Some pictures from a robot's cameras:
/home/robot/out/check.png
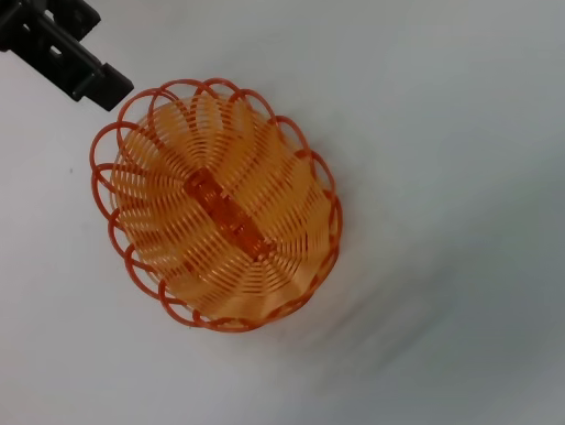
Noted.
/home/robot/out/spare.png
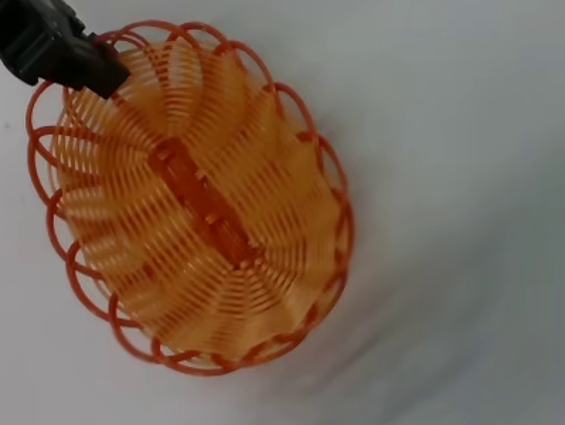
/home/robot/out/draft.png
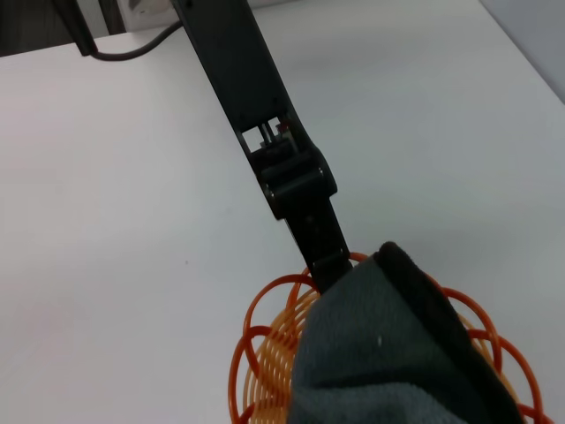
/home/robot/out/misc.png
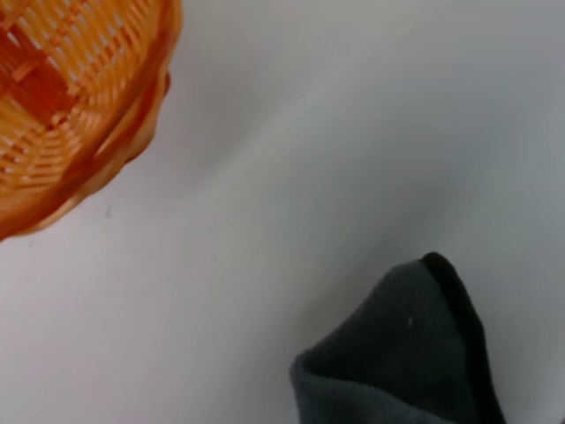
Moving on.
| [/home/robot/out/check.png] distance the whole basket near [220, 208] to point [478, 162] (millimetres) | 133 |
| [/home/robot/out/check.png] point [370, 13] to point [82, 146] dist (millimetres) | 180 |
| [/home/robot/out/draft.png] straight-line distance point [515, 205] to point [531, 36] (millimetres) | 194 |
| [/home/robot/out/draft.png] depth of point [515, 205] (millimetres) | 375 |
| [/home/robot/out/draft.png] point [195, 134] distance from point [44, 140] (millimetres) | 116 |
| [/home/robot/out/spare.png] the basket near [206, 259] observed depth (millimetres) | 331 |
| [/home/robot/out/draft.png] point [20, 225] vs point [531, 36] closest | point [20, 225] |
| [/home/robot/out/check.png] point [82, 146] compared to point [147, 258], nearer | point [147, 258] |
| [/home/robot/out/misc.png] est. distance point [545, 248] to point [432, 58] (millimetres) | 101 |
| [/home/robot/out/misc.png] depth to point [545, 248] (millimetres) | 243 |
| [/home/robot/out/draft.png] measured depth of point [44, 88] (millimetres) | 444 |
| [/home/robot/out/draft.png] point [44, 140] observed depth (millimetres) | 416 |
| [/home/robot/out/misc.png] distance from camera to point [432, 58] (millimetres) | 264 |
